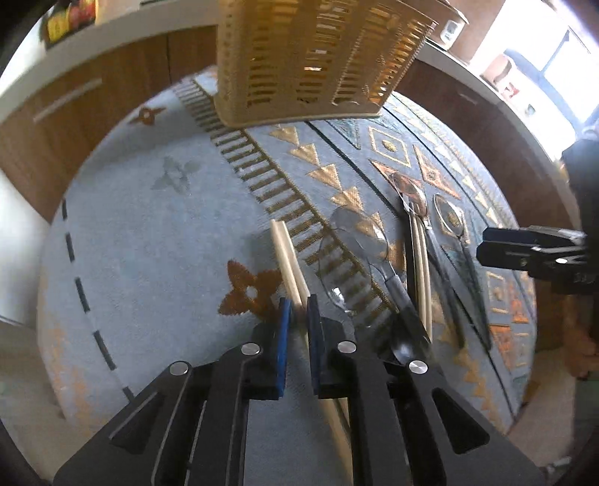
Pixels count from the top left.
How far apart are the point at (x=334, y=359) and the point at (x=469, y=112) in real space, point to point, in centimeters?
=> 91.1 centimeters.
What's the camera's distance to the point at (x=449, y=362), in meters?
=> 0.139 meters.
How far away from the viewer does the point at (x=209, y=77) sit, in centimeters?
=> 20.3 centimeters.
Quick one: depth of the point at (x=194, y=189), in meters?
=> 0.146 meters.
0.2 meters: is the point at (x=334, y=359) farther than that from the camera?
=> Nope.
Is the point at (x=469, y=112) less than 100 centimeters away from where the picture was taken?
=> Yep.
